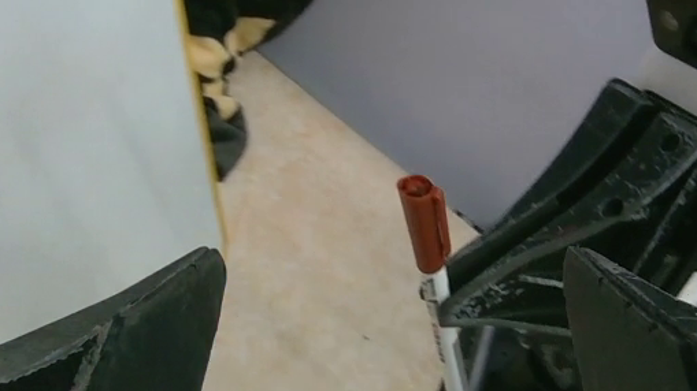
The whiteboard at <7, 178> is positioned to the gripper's left.
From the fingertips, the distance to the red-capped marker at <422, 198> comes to 4.9 centimetres.
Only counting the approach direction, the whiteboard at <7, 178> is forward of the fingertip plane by 8.9 centimetres.
